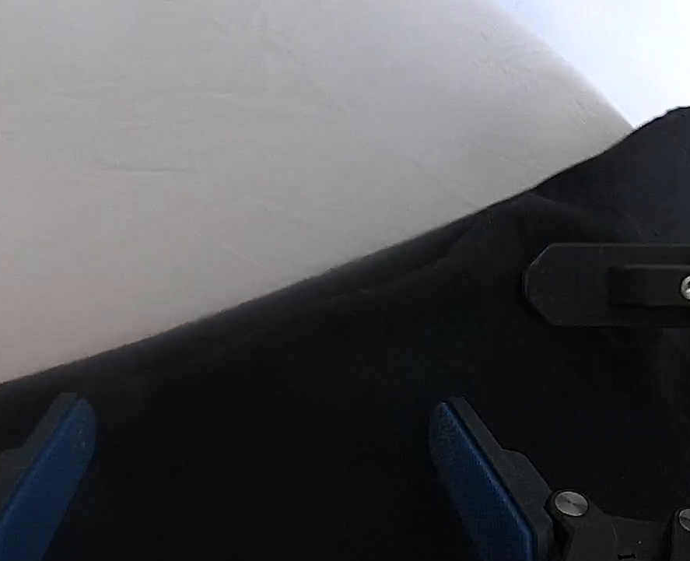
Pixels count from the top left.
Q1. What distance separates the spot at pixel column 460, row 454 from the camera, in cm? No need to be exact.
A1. 10 centimetres

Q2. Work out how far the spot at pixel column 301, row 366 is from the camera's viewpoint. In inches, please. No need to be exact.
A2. 5 inches

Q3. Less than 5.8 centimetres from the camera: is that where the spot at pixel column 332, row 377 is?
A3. No

